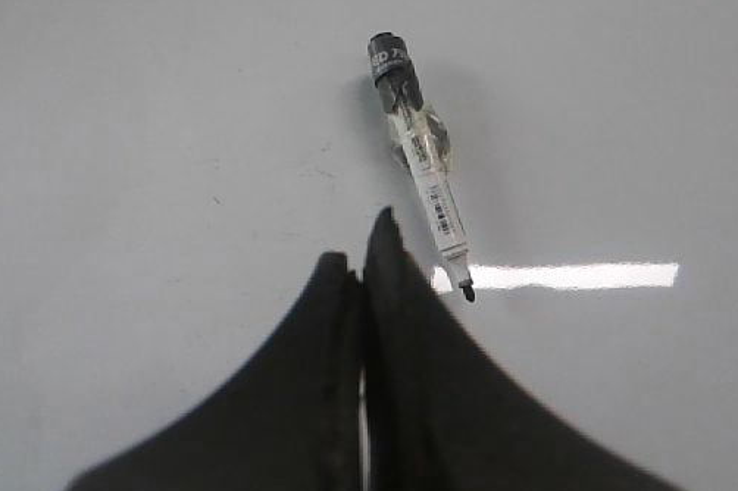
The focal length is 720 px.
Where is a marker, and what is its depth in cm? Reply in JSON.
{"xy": [418, 133], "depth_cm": 34.9}
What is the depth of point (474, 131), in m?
0.373
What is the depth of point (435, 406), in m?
0.070
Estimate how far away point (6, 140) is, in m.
0.385
